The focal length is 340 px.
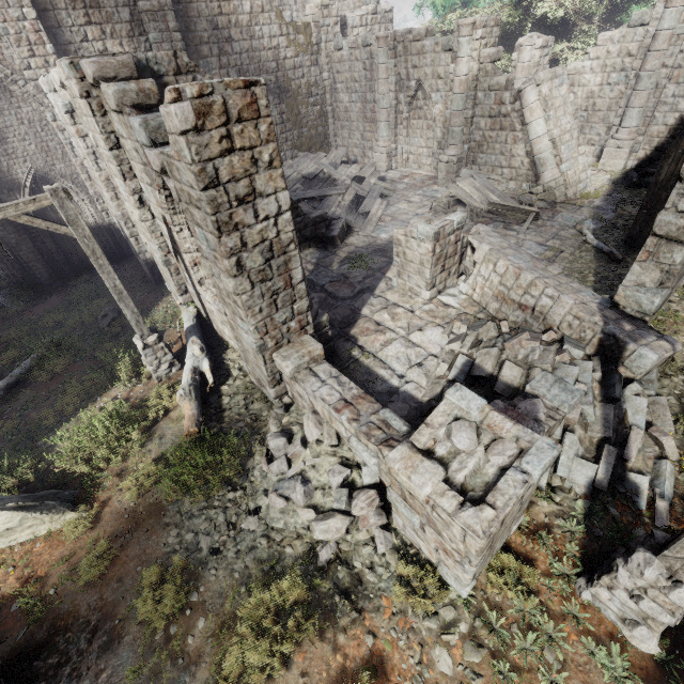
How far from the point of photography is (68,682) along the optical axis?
442 centimetres

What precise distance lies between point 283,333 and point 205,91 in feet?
12.8

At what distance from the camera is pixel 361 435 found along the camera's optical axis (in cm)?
533

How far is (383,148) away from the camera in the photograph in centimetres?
1916

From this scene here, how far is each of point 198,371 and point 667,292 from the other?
10.4 metres

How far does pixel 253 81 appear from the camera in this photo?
444cm

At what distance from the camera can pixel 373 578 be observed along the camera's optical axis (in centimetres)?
478

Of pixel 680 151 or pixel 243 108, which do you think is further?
pixel 680 151

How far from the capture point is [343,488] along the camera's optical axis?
17.9 ft

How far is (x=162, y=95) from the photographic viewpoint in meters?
8.31

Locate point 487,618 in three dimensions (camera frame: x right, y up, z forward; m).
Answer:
(1.85, -3.51, 4.35)

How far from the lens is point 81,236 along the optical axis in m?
6.77

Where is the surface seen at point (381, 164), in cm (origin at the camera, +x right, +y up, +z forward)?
(226, 1030, 1980)

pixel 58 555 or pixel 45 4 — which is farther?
pixel 45 4

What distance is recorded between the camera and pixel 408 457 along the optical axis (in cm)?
412

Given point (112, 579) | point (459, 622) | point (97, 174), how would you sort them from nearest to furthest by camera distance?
1. point (459, 622)
2. point (112, 579)
3. point (97, 174)

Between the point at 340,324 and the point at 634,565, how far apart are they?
23.1 feet

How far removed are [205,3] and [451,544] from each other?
22.5m

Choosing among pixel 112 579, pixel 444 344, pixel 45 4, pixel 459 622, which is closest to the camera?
pixel 459 622

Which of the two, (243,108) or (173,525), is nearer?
(243,108)

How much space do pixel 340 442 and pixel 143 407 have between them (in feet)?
17.4

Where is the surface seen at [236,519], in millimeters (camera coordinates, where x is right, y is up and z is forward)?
(-1762, -2978, 5723)

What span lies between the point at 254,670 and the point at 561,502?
4838 millimetres
